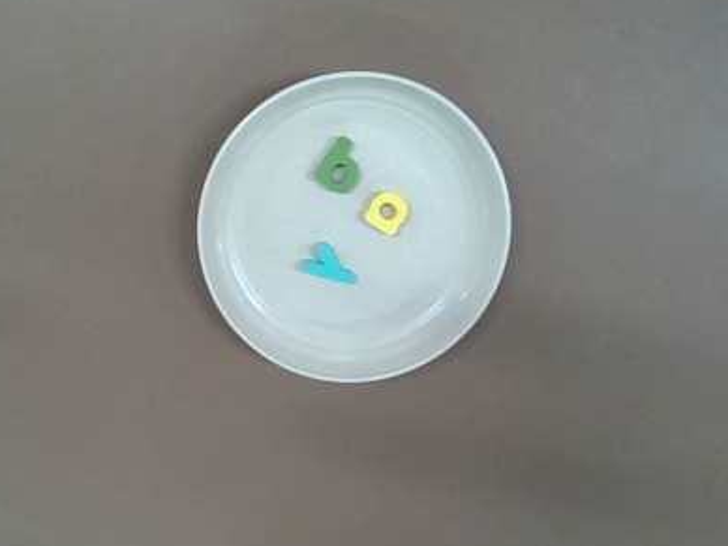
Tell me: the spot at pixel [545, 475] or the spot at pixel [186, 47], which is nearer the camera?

spot at pixel [186, 47]

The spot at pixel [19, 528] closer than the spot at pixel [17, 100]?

no

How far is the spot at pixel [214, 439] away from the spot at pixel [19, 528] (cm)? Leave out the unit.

17.2

